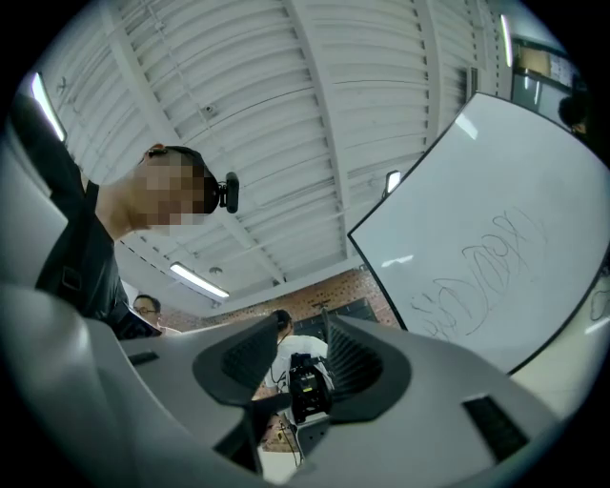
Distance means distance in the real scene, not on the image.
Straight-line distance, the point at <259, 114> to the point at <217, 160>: 0.64 m.
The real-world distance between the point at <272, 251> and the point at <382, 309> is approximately 2.17 m.
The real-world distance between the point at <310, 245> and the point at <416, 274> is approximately 2.24 m.
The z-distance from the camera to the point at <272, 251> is 2.51 m.
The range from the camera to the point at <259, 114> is 1.08 m.
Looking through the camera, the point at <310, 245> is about 2.67 m away.
